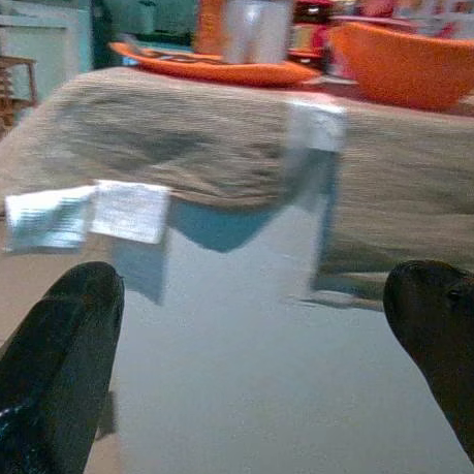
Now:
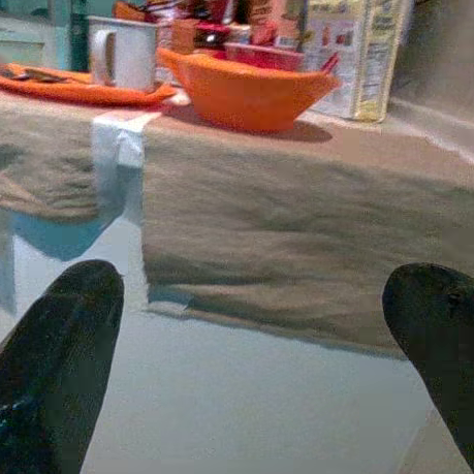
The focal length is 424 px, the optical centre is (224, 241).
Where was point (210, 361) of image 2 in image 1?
[366, 350]
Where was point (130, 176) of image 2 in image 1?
[319, 161]
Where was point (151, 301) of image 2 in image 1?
[314, 290]
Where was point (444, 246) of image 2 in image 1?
out of view
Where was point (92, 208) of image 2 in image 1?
[270, 196]
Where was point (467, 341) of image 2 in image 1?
on the gripper
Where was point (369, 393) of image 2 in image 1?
out of view
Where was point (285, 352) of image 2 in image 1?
hidden
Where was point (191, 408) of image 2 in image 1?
[336, 397]
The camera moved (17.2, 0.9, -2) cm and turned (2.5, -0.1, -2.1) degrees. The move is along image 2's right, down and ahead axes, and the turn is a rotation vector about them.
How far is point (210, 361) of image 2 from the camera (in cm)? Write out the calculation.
In image 1: (366, 350)
Lens distortion: small
Corrected for the turn = (366, 350) rotated by (-2.5, 0.1, 2.1) degrees = (364, 375)
Shift in x = 364 - 210 = 154 px
Pixels from centre = 364 - 224 = 140 px
Depth = (focal length * move right - pixels from centre * move ahead) / shift = (424 * 17.2 - 140 * (-2)) / 154 = (7292.8 - (-280)) / 154 = 7572.8 / 154 = 49.2 cm
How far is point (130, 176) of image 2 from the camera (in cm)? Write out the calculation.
In image 1: (319, 161)
Lens distortion: small
Corrected for the turn = (319, 161) rotated by (-2.5, 0.1, 2.1) degrees = (322, 183)
Shift in x = 322 - 130 = 192 px
Pixels from centre = 322 - 224 = 98 px
Depth = (focal length * move right - pixels from centre * move ahead) / shift = (424 * 17.2 - 98 * (-2)) / 192 = (7292.8 - (-196)) / 192 = 7488.8 / 192 = 39.0 cm
